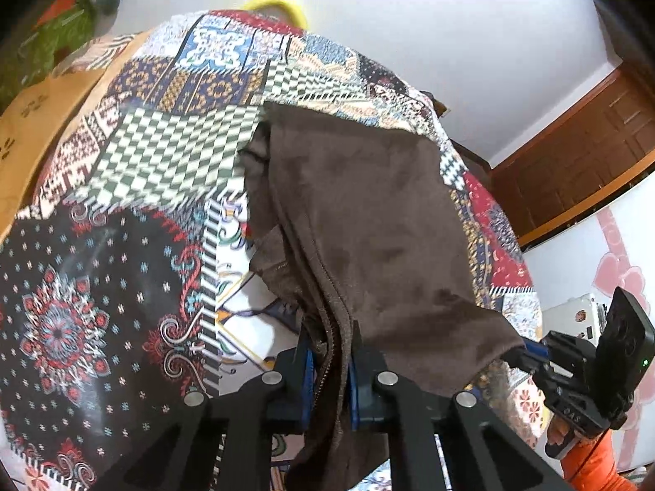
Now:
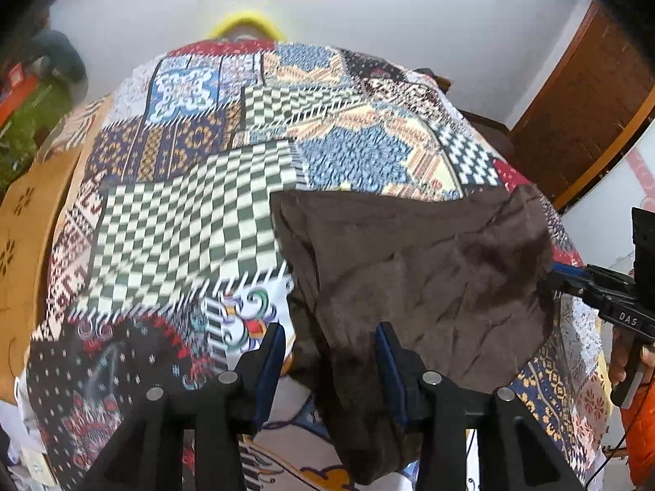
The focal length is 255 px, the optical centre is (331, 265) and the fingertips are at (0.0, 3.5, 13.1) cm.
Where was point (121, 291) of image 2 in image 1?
[122, 190]
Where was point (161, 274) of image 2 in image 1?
[164, 184]
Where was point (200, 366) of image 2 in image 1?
[192, 251]
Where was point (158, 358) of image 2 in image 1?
[152, 240]
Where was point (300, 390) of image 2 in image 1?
[268, 290]
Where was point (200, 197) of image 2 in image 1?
[215, 133]
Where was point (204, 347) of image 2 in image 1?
[199, 236]
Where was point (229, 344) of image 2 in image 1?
[221, 238]
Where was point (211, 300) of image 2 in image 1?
[214, 202]
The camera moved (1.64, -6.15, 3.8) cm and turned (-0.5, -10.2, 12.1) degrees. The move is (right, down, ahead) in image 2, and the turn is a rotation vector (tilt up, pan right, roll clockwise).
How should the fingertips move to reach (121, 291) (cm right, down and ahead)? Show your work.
Same point in image 1: (122, 190)
Lens distortion: too large to triangulate
Depth by eye ≈ 18.3 cm
Right of the camera ≈ -20.4 cm
Down from the camera ≈ 2.6 cm
From the fingertips = (right, down, depth) - fingertips = (-20.4, 2.6, 18.3) - (0.0, 3.5, 13.1) = (-20.4, -0.9, 5.2) cm
Between the fingers? no
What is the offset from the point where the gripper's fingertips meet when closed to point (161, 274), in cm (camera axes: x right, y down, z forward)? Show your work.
Same point in image 1: (164, 184)
Lens distortion: too large to triangulate
Depth by eye ≈ 20.7 cm
Right of the camera ≈ -16.5 cm
Down from the camera ≈ 0.9 cm
From the fingertips = (right, down, depth) - fingertips = (-16.5, 0.9, 20.7) - (0.0, 3.5, 13.1) = (-16.5, -2.6, 7.6) cm
Between the fingers? no
